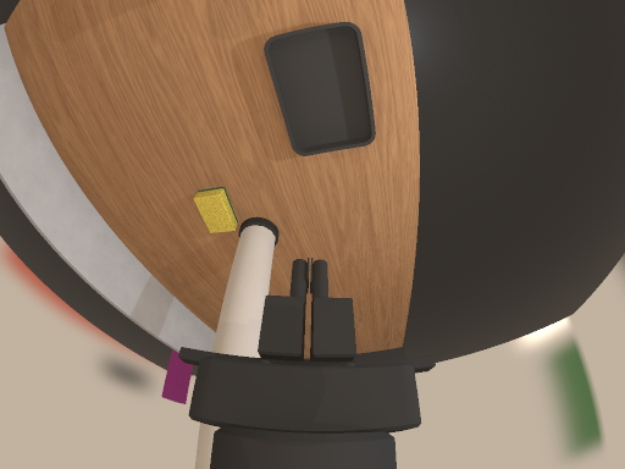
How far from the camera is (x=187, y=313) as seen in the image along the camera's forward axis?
84.0 centimetres

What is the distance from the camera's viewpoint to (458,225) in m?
1.459

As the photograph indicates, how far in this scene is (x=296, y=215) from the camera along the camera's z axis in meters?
0.536

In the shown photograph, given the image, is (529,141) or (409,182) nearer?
(409,182)

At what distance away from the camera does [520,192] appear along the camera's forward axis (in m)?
1.248

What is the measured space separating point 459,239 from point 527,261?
103.1 centimetres

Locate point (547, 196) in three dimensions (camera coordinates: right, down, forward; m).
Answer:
(1.667, -0.273, 1.247)

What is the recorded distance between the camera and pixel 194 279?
0.709 m

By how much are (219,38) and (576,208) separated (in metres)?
2.560

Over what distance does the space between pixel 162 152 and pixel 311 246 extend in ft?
1.281

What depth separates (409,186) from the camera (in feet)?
1.573

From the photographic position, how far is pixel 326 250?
0.613 metres

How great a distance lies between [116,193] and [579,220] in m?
3.016

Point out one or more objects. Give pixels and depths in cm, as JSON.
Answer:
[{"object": "tray", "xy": [322, 87], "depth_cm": 34.8}, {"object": "sponge", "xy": [216, 210], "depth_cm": 48.6}]

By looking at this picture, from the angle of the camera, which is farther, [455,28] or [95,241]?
[455,28]

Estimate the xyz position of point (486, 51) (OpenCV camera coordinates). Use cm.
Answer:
(76.8, -80.6, 73.1)

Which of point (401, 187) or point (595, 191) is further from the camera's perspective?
point (595, 191)

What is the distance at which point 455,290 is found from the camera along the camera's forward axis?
2002 millimetres
